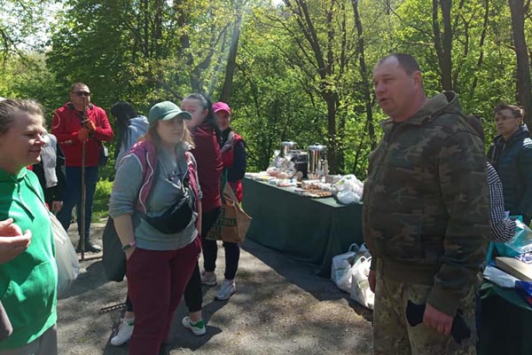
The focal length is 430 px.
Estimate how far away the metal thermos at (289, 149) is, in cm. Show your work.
Edge pixels: (288, 140), (288, 156)
True size parallel to the image plane ≈ 23.2 cm
Size in the image = 156 − 140 = 16 px
Distance from the camera = focal length × true size / size in the image = 430 × 23.2 / 16 = 623.5 cm
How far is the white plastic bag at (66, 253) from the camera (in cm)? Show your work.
Edge pixels: (51, 212), (60, 295)
True size parallel to the image plane ≈ 37.9 cm
Size in the image = √((60 − 51)² + (295 − 212)²) = 83 px
Distance from the camera = focal length × true size / size in the image = 430 × 37.9 / 83 = 196.3 cm
